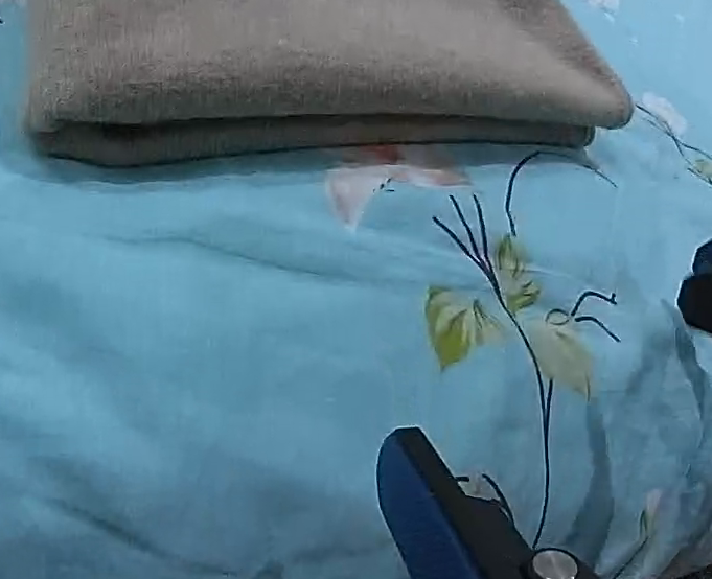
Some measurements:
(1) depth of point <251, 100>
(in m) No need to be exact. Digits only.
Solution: 0.17
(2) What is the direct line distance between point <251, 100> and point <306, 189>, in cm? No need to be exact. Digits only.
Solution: 3
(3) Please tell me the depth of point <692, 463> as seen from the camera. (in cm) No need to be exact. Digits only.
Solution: 22
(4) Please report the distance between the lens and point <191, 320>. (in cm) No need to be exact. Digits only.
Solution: 15
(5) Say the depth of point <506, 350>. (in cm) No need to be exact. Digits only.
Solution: 20
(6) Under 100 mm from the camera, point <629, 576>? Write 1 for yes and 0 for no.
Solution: 0
